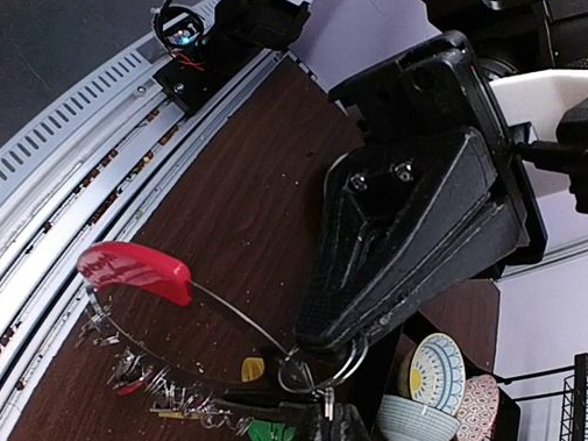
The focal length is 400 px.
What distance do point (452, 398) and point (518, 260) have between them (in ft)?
1.368

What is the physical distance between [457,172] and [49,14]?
0.464 metres

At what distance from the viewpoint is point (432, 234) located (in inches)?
4.17

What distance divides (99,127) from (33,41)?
13.1 cm

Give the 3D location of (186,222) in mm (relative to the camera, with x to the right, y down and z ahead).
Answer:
(-112, 3, 402)

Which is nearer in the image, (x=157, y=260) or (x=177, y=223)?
(x=157, y=260)

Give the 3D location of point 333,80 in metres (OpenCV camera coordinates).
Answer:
(0.070, -0.252, 0.681)

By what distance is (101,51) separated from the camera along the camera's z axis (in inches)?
15.24

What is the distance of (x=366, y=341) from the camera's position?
0.102m

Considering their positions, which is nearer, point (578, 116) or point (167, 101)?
point (578, 116)

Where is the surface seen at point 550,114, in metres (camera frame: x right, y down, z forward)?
(0.088, -0.036, 0.113)

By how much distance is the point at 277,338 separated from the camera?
42.7cm

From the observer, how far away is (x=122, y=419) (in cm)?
29.6

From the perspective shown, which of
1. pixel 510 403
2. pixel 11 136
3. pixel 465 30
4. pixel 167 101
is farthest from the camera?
pixel 510 403

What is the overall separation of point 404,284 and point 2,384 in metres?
0.322

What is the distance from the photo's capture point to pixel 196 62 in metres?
0.456

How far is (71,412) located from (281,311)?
250 mm

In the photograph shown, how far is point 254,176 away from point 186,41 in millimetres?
202

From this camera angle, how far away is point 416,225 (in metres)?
0.105

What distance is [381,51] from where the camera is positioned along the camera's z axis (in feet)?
2.003

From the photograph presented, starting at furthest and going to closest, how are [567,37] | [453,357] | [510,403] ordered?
[510,403]
[453,357]
[567,37]

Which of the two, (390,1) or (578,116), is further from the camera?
(390,1)

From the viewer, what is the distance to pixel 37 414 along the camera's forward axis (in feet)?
0.827
